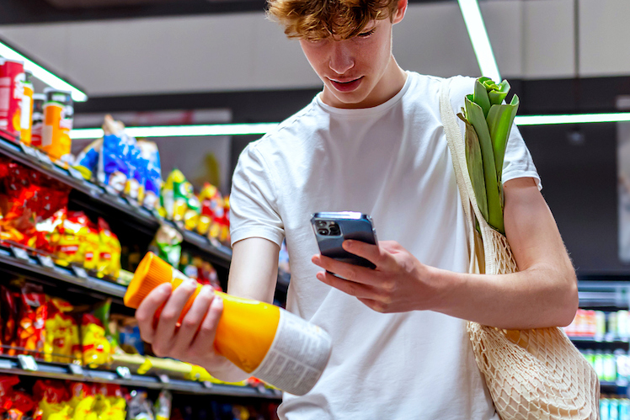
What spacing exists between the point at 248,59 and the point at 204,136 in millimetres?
908

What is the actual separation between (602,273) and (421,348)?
8218 mm

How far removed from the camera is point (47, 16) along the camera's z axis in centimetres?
975

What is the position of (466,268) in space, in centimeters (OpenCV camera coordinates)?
(24, 9, 153)

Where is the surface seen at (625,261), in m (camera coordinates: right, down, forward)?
(2.96, 0.49, 9.32)

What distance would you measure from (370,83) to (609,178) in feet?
27.8

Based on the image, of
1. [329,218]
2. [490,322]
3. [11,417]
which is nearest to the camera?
[329,218]

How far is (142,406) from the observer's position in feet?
14.6

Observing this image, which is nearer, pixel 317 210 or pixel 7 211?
pixel 317 210

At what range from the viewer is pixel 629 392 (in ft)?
30.0

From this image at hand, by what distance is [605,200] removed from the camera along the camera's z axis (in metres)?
9.47

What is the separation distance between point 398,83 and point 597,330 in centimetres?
805

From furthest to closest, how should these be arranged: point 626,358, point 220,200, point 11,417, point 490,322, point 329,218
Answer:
1. point 626,358
2. point 220,200
3. point 11,417
4. point 490,322
5. point 329,218

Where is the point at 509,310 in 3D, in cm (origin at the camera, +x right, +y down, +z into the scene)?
(27, 14, 136)

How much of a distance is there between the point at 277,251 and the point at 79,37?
8.65 metres

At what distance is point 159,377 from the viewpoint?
14.8ft

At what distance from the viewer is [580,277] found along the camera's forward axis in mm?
9553

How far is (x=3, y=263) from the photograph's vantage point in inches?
131

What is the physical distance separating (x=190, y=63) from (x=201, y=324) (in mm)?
8700

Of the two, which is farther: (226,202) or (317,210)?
(226,202)

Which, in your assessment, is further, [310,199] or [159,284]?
[310,199]

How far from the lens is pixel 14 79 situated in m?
3.45

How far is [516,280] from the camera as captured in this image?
1.37m
